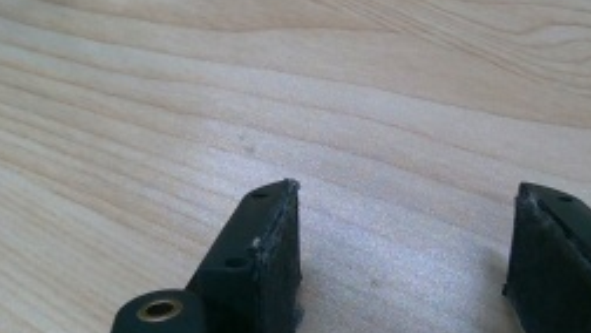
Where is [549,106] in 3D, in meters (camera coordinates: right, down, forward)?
(0.067, -0.016, 0.128)

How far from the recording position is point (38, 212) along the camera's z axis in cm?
12.6

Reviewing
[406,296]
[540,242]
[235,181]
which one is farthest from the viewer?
[235,181]

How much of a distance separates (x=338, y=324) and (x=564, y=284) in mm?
46

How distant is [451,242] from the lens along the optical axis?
0.109 meters

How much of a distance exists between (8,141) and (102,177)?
0.028 meters

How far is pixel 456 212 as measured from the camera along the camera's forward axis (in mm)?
113

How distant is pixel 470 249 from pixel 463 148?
2.7 cm

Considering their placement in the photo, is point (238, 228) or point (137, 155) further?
point (137, 155)

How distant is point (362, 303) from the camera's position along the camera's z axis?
0.104m

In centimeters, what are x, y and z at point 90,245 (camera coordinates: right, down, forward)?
(-4.5, 1.8, 11.9)

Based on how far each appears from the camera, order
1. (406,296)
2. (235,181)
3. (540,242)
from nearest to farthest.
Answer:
(540,242), (406,296), (235,181)

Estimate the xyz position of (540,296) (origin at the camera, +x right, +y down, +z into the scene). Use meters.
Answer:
(0.041, 0.022, 0.079)

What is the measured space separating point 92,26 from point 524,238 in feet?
0.442

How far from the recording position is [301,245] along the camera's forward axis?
113mm

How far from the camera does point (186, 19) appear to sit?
0.159 m

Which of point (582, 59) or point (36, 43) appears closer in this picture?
point (582, 59)

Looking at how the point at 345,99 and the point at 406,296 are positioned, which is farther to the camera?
the point at 345,99

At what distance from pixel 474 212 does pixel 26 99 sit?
0.392 feet

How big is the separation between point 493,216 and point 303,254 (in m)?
0.044

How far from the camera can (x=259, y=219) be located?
8.4 centimetres

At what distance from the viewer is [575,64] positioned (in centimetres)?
13.5

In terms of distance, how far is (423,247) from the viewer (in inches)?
4.31
